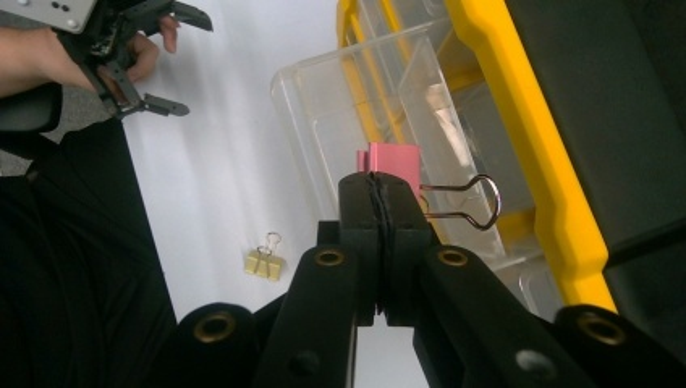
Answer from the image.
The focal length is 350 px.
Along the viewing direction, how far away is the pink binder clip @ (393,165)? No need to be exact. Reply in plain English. From the viewpoint of this photo, the pink binder clip @ (393,165) is 0.15 m away.
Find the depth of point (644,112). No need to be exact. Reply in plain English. Point (644,112) appears at a camera distance of 0.14 m.
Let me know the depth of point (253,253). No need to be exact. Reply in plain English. Looking through the camera, point (253,253) is about 0.43 m away.
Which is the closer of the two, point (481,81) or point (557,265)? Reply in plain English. Looking at point (481,81) and point (557,265), the camera sits closer to point (557,265).
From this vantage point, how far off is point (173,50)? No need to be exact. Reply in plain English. Measured from the camera, point (173,50) is 0.39 m away.
